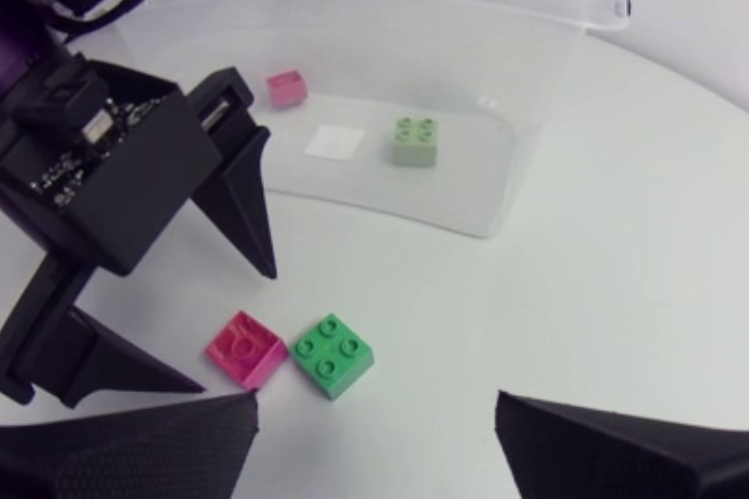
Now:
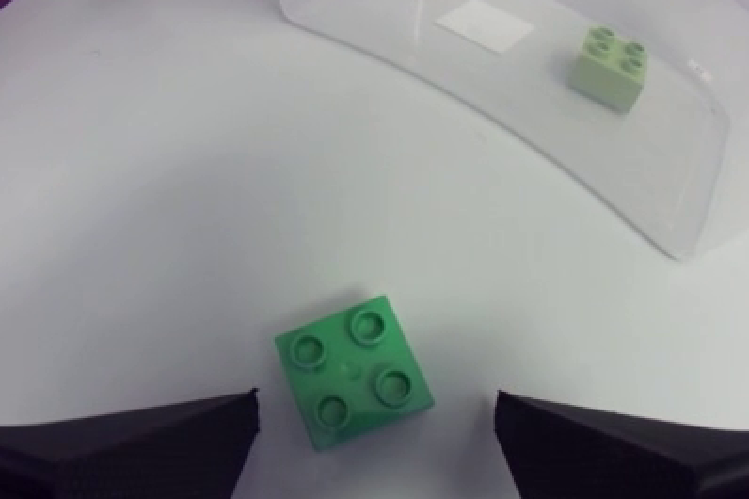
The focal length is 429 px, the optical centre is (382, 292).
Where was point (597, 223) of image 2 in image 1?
[432, 238]
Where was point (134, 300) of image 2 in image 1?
[198, 372]
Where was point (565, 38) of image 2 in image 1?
[386, 131]
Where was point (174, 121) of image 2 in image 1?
[173, 269]
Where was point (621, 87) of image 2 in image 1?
[425, 152]
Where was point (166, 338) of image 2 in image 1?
[227, 383]
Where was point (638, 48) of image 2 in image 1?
[428, 121]
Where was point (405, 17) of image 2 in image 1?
[284, 157]
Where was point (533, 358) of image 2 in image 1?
[419, 318]
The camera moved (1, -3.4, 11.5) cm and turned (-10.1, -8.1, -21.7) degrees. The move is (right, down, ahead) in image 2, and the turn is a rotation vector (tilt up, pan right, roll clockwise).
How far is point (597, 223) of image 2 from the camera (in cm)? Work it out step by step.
Match in image 1: (432, 238)
Lens distortion: too large to triangulate
Estimated depth ≈ 14.2 cm
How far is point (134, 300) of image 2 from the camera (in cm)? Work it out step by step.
Match in image 1: (198, 372)
Lens distortion: too large to triangulate
Estimated depth ≈ 13.0 cm
